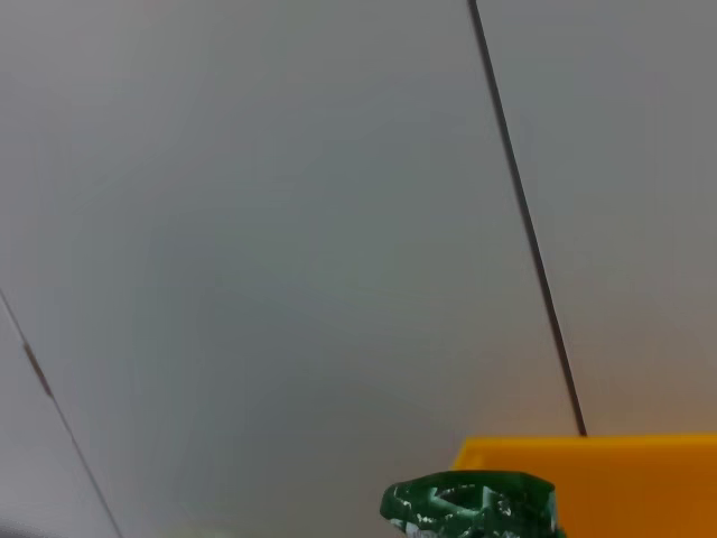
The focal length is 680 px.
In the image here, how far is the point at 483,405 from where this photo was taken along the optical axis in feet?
1.146

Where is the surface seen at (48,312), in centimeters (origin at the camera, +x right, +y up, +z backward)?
(-22.4, -2.9, -48.4)

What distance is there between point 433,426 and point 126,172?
0.738ft

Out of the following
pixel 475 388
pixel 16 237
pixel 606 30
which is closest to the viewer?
pixel 606 30

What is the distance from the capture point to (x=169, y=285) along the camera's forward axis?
0.413 meters

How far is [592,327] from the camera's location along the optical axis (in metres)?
0.313

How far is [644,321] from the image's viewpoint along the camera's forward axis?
30.0 cm

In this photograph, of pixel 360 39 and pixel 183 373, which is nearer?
pixel 360 39

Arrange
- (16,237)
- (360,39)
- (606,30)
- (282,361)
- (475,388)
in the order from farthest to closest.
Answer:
(16,237), (282,361), (475,388), (360,39), (606,30)

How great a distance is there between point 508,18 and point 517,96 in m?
0.031

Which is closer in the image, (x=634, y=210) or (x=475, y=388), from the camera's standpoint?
(x=634, y=210)

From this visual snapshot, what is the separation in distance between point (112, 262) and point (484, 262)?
24.2cm

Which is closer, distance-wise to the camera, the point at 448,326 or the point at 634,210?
the point at 634,210

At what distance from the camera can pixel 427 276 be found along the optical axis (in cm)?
33.3

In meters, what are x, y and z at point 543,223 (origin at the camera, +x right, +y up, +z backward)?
(0.079, 0.021, -0.303)

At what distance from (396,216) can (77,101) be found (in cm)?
19.9

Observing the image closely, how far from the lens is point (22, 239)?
0.464 metres

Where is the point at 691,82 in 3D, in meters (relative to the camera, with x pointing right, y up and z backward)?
(0.122, 0.070, -0.256)

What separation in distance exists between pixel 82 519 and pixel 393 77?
0.489 m

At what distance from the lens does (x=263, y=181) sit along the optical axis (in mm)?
350

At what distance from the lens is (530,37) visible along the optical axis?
0.903 ft

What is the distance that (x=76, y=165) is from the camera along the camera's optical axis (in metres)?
0.408

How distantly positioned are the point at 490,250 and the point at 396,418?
4.70 inches
